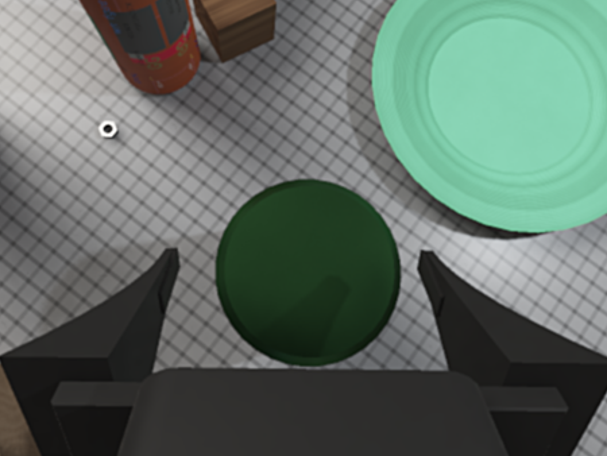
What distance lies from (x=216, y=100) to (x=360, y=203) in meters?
0.16

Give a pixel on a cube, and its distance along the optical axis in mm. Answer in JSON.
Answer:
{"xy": [234, 6], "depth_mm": 269}

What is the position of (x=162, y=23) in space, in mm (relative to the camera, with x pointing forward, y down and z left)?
(226, -102, 71)

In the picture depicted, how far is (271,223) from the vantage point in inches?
7.13

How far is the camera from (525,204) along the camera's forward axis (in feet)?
0.98

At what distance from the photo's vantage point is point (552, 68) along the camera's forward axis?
12.75 inches

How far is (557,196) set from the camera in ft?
0.99

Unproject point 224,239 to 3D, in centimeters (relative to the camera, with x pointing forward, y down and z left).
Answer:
(18.1, 0.4, 3.1)

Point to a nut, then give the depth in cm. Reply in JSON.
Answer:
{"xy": [105, 126], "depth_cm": 28.8}

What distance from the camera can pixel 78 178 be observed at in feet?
0.93

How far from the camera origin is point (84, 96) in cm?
29.2

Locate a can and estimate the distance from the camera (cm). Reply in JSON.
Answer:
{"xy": [308, 273], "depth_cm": 18.0}

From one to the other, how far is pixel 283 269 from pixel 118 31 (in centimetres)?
14.7

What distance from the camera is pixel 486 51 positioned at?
32.1 cm

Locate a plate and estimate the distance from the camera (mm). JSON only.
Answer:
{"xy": [518, 91], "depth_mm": 319}

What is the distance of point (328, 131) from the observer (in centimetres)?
30.5
